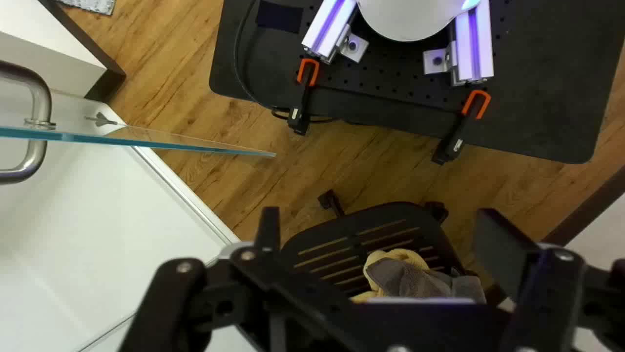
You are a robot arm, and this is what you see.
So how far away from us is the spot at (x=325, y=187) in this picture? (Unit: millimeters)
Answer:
1324 millimeters.
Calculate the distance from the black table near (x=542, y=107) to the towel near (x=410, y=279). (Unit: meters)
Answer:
0.378 meters.
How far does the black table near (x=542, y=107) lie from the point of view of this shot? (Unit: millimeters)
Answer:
522 millimeters.
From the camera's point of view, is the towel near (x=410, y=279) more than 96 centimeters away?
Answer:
No.
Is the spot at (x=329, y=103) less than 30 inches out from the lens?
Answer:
Yes.
